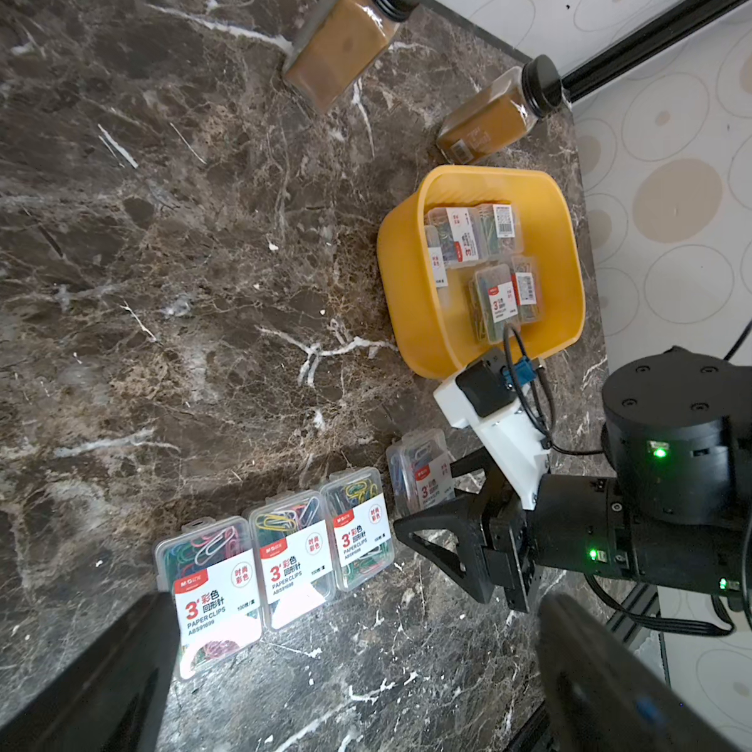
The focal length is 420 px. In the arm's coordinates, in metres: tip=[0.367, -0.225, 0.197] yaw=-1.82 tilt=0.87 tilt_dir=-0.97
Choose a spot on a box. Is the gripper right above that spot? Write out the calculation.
Box: at (400, 287)
Going straight down, the gripper lands at: (155, 509)
Offset right in the image ≈ 0.162 m
Offset up in the image ≈ 0.149 m
Image right, in the arm's axes = (cos(yaw), sin(yaw)) = (cos(-1.82), sin(-1.82)) = (-0.247, -0.969)
Image up, in the arm's axes = (-sin(yaw), cos(yaw)) = (0.969, -0.247)
Move = offset right · image right + offset up · image up = 0.162 · (-0.247, -0.969) + 0.149 · (0.969, -0.247) = (0.104, -0.194) m
Goal = tip + move = (0.367, -0.225) + (0.104, -0.194) = (0.471, -0.419) m
Length of the move = √(0.104² + (-0.194)²) = 0.220 m
Lined up (within 0.02 m)? 0.220 ≥ 0.02, so no
